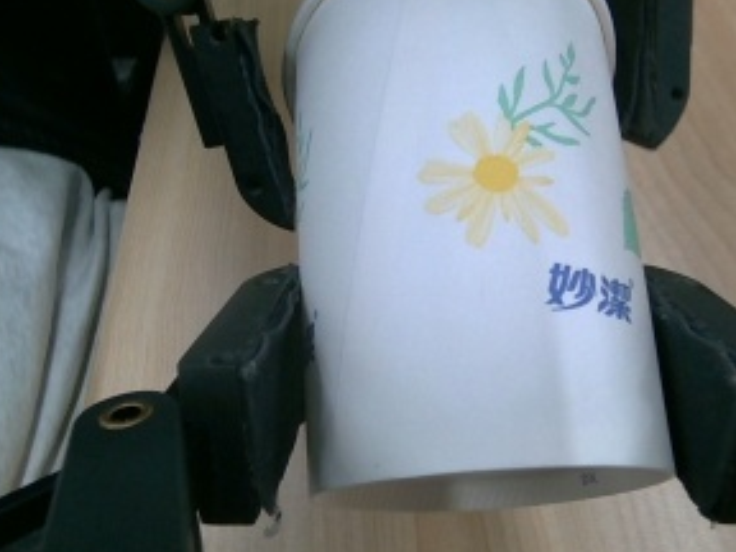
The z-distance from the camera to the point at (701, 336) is 0.068 meters.
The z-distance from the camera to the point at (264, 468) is 0.070 meters.
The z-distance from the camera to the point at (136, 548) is 0.050 meters.
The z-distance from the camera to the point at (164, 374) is 0.211 meters.
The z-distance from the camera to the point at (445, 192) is 0.071 meters.
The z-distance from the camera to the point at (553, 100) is 0.074 meters.
